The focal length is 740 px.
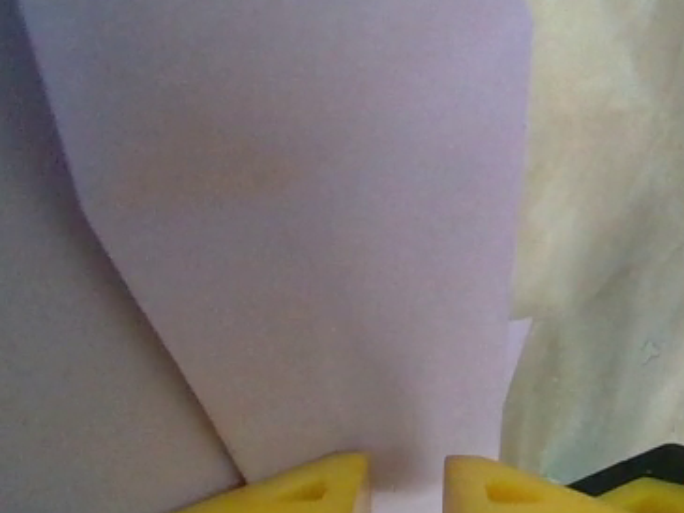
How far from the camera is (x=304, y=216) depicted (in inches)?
2.96

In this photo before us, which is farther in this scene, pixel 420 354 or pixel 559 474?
pixel 559 474

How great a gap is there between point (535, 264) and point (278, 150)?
6.5 cm

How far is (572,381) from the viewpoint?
0.502 feet

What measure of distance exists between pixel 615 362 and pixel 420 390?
3.63 inches

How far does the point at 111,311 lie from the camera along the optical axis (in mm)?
64

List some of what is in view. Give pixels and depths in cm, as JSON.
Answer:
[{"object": "lavender paper", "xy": [300, 103], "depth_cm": 7.1}]

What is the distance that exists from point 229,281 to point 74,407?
0.056ft

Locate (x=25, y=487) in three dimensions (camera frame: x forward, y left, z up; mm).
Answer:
(64, 26, -19)

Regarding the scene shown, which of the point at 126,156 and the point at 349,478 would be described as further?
the point at 349,478

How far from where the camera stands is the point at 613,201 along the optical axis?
13.9 cm

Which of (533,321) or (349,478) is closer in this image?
(349,478)

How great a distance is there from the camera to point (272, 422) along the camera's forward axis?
8.2 centimetres

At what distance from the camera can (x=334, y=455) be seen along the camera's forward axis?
8.9 cm

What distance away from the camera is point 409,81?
81 millimetres

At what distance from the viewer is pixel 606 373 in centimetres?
16.7

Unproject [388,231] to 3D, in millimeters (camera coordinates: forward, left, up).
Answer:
(84, -5, 3)
